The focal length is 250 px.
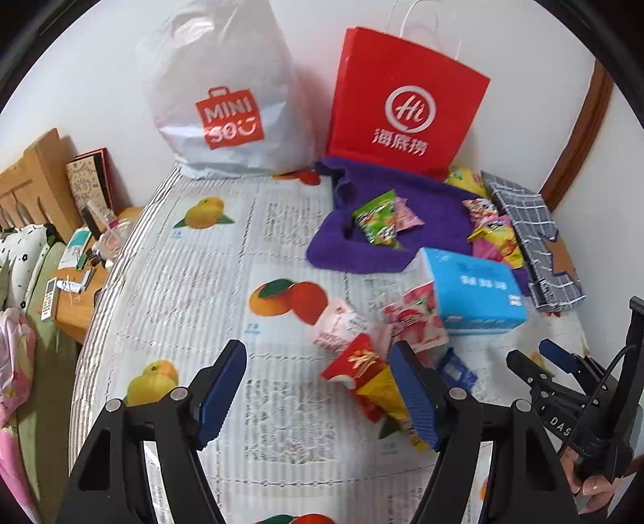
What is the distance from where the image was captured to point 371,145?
1.206 ft

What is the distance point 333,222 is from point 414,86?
262 millimetres

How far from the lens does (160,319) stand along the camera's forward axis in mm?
220

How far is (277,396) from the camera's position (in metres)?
0.199

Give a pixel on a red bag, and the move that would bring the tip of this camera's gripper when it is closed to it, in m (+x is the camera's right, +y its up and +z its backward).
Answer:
[407,108], offset (0.141, 0.305, -0.173)

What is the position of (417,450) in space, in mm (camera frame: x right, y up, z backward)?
(93, -159, -179)

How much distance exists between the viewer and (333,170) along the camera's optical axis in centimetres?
34.8

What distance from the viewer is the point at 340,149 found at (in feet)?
1.242

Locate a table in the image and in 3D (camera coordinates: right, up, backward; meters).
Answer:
(209, 250), at (-0.132, 0.036, -0.279)

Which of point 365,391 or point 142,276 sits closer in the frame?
point 365,391

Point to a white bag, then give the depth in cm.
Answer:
[226,100], 25.1 cm

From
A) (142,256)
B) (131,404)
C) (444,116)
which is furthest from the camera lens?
(444,116)

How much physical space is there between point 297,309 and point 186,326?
0.117 meters

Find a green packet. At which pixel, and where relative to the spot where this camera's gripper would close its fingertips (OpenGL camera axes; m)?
(376, 224), offset (0.070, 0.102, -0.156)

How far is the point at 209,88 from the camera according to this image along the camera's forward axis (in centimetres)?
22.9

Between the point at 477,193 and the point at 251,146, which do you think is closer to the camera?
the point at 251,146

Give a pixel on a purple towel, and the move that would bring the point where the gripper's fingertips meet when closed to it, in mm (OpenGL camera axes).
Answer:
(362, 250), offset (49, 67, -138)

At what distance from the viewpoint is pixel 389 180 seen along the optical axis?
0.402 meters

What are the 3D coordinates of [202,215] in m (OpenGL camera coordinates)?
(-0.161, 0.091, -0.310)

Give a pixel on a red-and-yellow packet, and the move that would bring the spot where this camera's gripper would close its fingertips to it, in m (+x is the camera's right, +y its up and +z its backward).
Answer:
(374,382), offset (0.044, -0.046, -0.049)

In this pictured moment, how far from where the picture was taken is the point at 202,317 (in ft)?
0.756

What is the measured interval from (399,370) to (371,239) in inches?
8.04

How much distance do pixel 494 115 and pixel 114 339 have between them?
79.2 cm
